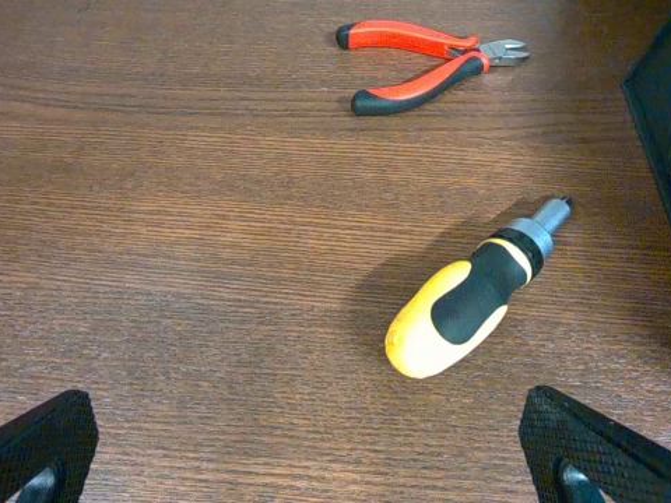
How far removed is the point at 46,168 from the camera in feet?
0.764

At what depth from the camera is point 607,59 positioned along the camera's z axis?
27.5 cm

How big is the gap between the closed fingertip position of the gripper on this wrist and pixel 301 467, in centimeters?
8.7

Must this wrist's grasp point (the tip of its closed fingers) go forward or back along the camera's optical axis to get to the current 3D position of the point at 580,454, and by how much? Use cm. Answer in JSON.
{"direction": "back", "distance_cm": 1.7}

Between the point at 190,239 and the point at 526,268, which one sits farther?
the point at 190,239

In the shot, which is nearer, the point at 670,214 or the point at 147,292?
the point at 147,292

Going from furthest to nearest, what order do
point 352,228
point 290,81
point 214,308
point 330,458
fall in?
point 290,81 > point 352,228 > point 214,308 > point 330,458

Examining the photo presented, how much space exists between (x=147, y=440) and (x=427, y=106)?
215 millimetres

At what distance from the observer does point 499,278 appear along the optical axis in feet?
0.582

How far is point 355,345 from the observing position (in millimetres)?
191

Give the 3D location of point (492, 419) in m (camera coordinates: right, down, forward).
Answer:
(0.061, 0.065, 0.178)

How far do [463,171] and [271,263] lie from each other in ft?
0.355

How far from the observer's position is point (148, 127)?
24.7cm

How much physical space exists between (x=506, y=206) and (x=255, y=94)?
0.493 ft

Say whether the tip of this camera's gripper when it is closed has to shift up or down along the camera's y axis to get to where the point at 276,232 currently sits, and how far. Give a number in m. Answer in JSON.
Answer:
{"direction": "up", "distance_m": 0.043}

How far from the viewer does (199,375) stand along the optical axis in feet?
0.603

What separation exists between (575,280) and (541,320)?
2.7 centimetres

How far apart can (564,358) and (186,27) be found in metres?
0.286

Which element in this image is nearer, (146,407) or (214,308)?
(146,407)

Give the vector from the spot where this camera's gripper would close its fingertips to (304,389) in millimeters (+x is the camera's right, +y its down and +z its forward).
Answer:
(-7, 21, 87)

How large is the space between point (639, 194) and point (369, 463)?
183mm

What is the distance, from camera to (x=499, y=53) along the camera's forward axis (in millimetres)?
263

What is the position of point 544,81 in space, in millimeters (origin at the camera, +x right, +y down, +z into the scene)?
(120, -98, 266)

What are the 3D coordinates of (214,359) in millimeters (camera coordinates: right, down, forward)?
(-51, 45, 187)

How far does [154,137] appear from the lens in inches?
9.59

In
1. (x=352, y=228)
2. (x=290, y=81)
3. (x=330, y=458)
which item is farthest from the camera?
(x=290, y=81)

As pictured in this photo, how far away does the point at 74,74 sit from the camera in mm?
267
